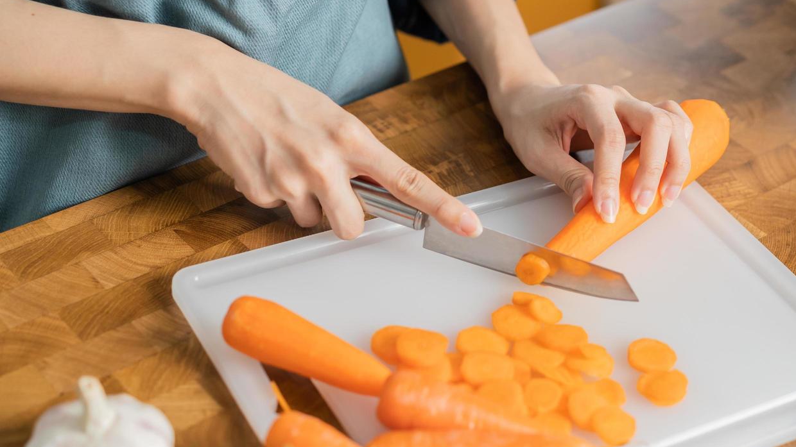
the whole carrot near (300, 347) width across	2.9 cm
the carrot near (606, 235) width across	3.7 cm
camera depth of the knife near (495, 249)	83.6 cm
